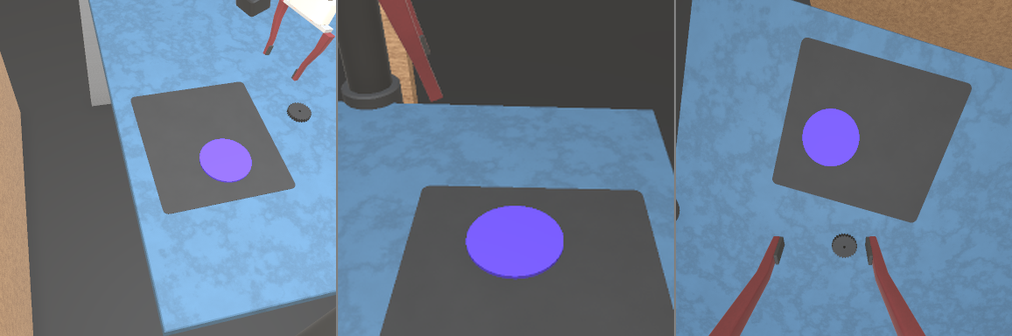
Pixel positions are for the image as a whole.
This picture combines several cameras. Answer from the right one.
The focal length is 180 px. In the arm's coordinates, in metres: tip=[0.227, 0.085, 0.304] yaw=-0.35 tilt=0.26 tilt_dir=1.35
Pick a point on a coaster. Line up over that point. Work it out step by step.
Coaster: pixel (830, 137)
Where the gripper would land: (835, 174)
Offset right in the picture ≈ -0.008 m
Offset up in the picture ≈ 0.069 m
Picture right, in the arm's axes = (cos(yaw), sin(yaw)) = (cos(-0.35), sin(-0.35)) = (0.939, -0.343)
Picture up, in the arm's axes = (-sin(yaw), cos(yaw)) = (0.343, 0.939)
Move = offset right · picture right + offset up · picture up = -0.008 · (0.939, -0.343) + 0.069 · (0.343, 0.939) = (0.016, 0.068) m
Goal = tip + move = (0.227, 0.085) + (0.016, 0.068) = (0.243, 0.153) m
Distance to move = √(0.016² + 0.068²) = 0.070 m
Lined up already (within 0.02 m)? 0.070 ≥ 0.02, so no
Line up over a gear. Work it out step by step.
Gear: pixel (844, 245)
Where the gripper would land: (835, 174)
Offset right in the picture ≈ 0.017 m
Offset up in the picture ≈ -0.143 m
Picture right, in the arm's axes = (cos(yaw), sin(yaw)) = (cos(-0.35), sin(-0.35)) = (0.939, -0.343)
Picture up, in the arm's axes = (-sin(yaw), cos(yaw)) = (0.343, 0.939)
Move = offset right · picture right + offset up · picture up = 0.017 · (0.939, -0.343) + (-0.143) · (0.343, 0.939) = (-0.033, -0.140) m
Goal = tip + move = (0.227, 0.085) + (-0.033, -0.140) = (0.194, -0.055) m
Distance to move = √((-0.033)² + (-0.140)²) = 0.144 m
Lined up already (within 0.02 m)? 0.144 ≥ 0.02, so no
